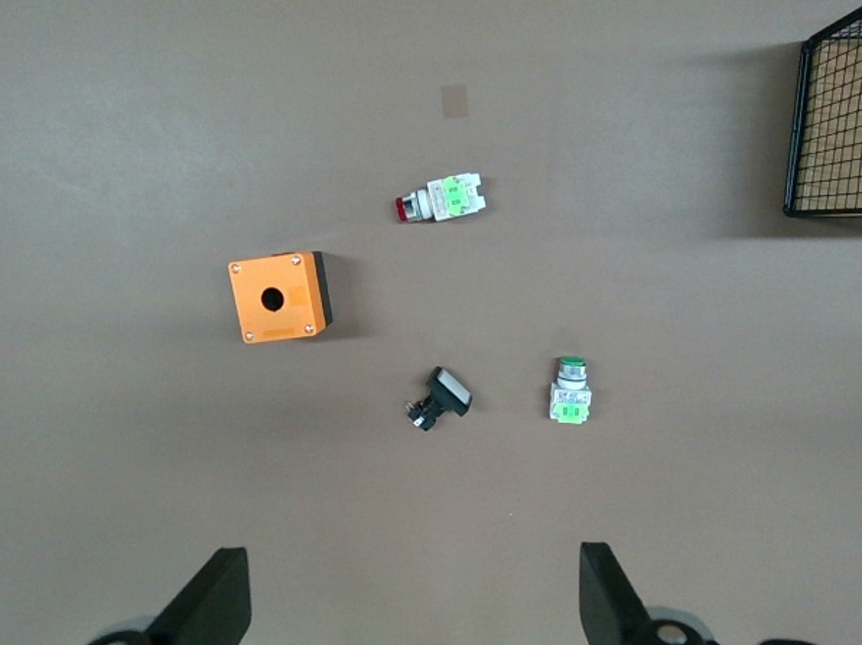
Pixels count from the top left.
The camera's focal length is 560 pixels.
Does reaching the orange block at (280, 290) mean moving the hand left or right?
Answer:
Left.
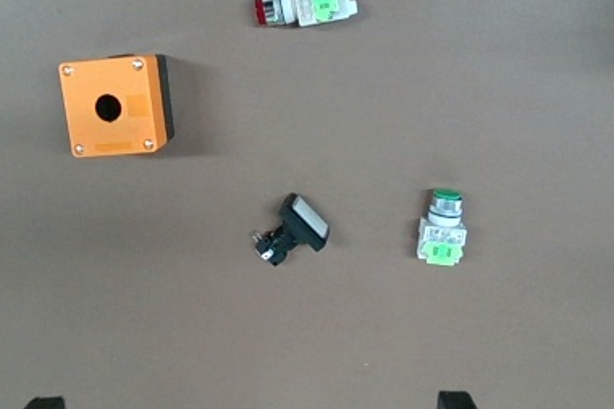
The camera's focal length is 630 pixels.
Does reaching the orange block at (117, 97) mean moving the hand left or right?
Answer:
Left.
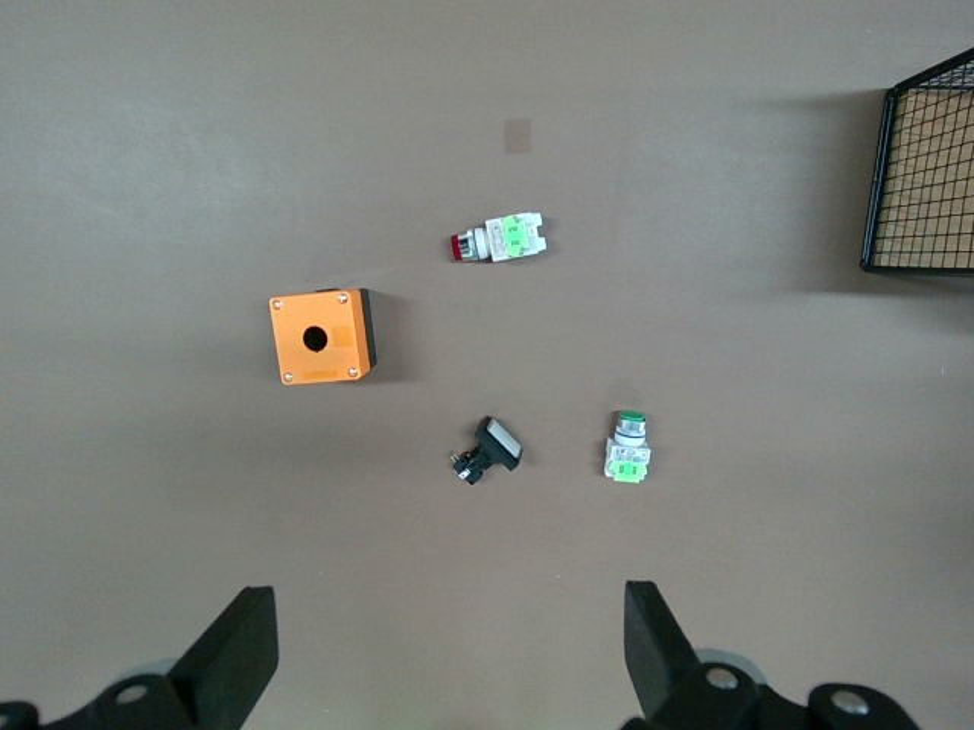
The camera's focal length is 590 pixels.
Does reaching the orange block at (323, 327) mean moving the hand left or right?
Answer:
Left.
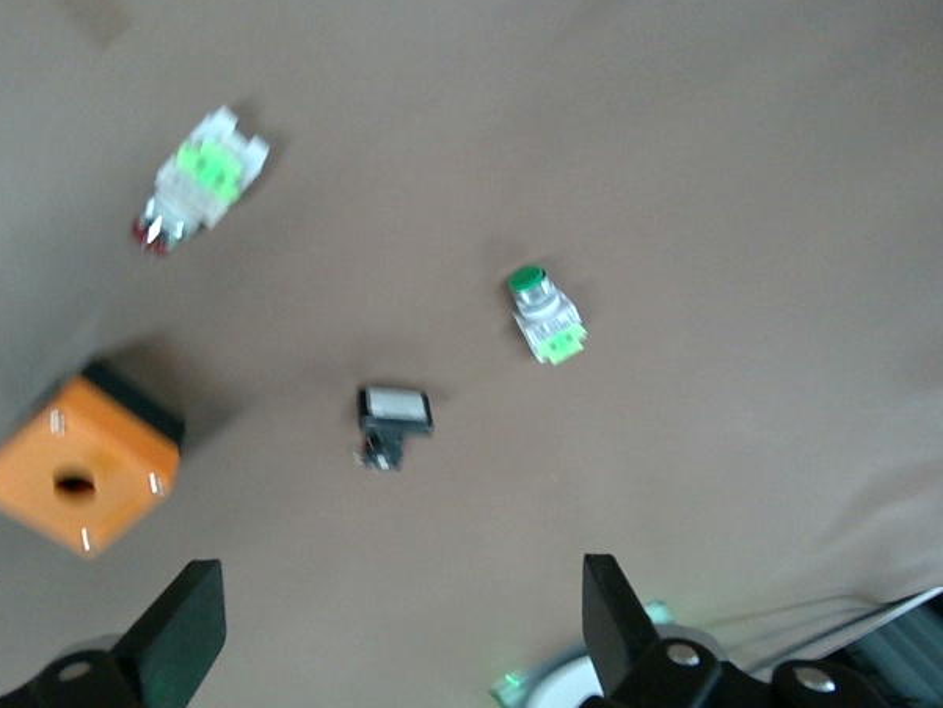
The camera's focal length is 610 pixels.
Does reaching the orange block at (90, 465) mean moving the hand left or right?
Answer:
Left.
